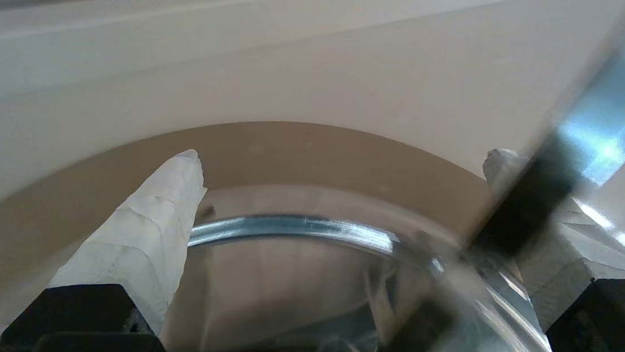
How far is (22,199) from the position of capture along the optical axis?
13.8 cm

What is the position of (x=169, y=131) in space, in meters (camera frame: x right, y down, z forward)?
(-0.063, -0.020, 0.162)

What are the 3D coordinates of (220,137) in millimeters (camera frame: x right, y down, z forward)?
(-41, -17, 163)

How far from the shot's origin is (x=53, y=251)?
0.422ft

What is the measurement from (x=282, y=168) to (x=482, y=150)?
10.2 centimetres

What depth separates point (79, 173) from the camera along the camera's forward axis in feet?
0.476

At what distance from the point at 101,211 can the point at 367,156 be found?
0.113 meters

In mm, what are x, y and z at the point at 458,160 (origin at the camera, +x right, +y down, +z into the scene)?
(72, -8, 179)

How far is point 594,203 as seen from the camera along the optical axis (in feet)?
0.594

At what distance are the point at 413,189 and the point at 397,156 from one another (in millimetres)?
17

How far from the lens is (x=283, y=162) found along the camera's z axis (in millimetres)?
162

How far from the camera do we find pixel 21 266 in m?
0.125

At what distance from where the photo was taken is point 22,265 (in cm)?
12.5

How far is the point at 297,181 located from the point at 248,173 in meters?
0.021

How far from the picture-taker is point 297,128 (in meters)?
0.171

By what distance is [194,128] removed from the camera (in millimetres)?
162
